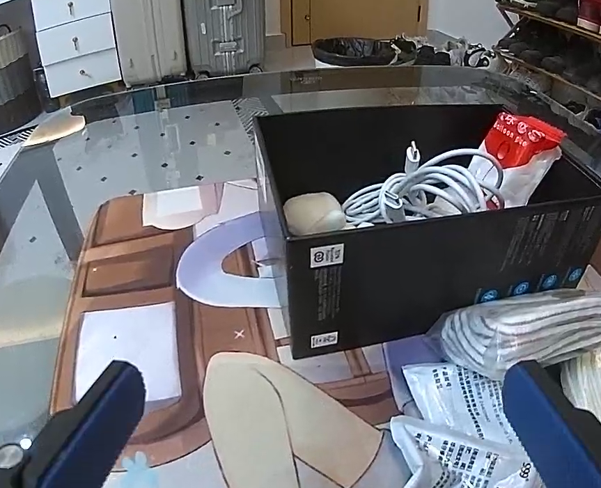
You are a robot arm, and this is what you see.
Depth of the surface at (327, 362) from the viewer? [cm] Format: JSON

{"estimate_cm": 19.8}

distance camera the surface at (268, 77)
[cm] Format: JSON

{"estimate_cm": 53.7}

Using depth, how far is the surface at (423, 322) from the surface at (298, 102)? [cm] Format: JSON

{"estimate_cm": 35.1}

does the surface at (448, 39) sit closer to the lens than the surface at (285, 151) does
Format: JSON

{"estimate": false}

